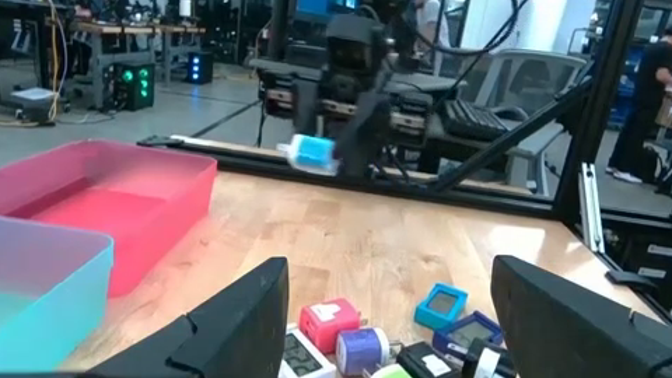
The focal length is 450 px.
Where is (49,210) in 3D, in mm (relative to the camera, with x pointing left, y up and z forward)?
(341, -26, 544)

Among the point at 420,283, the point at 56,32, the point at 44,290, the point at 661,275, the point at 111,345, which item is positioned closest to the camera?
the point at 111,345

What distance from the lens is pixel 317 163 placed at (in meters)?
0.42

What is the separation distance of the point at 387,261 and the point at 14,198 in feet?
1.38

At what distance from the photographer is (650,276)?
771 millimetres

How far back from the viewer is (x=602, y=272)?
0.58 m

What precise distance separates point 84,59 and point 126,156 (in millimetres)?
4299

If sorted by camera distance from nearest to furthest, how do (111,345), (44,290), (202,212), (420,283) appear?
(111,345) → (44,290) → (420,283) → (202,212)

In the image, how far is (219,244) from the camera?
1.723 feet

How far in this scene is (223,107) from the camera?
199.83 inches

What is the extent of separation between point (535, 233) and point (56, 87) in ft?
14.51

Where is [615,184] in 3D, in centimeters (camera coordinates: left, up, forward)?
(-222.5, 3.9, 354.1)

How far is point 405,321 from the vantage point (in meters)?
0.43

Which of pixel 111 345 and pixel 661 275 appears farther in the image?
pixel 661 275

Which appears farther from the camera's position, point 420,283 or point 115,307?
point 420,283

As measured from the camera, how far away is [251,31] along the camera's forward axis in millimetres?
5327

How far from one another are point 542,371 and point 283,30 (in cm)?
121.8

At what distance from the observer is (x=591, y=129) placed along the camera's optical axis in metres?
0.70

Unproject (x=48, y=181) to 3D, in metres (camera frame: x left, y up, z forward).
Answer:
(0.345, 0.009, 0.548)

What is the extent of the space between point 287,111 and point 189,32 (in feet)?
17.60

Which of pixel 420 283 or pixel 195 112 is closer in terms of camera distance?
pixel 420 283

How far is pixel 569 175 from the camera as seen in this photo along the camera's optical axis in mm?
730

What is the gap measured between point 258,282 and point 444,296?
0.39 m
